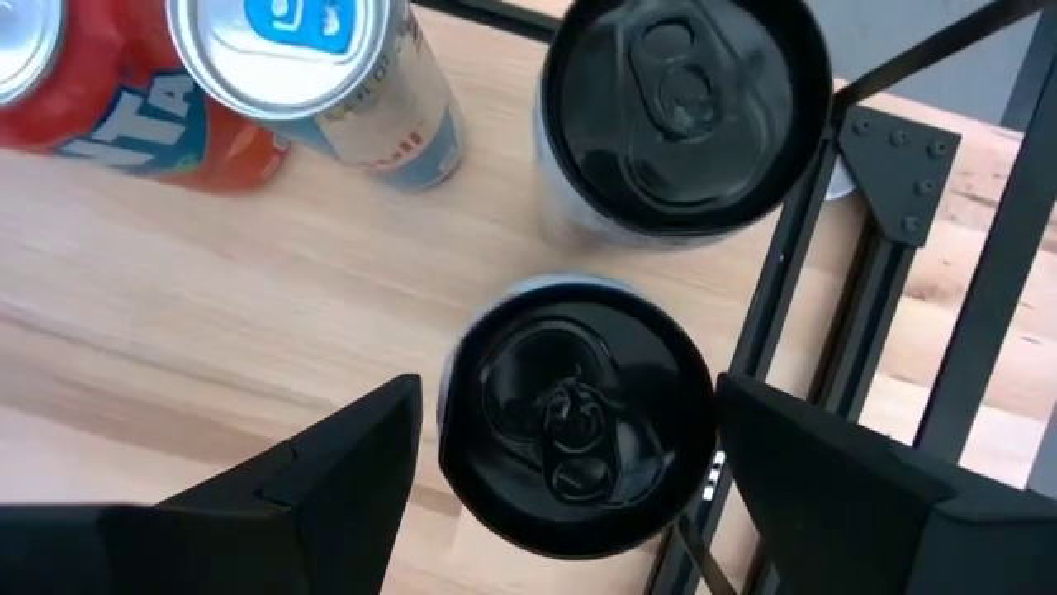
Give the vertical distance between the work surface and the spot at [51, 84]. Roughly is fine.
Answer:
~0.12 meters
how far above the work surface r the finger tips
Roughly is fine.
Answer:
~0.15 meters
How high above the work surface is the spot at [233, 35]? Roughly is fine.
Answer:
~0.13 meters
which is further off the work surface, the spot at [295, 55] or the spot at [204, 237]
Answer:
the spot at [295, 55]
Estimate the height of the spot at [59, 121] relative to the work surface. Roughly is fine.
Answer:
~0.11 meters
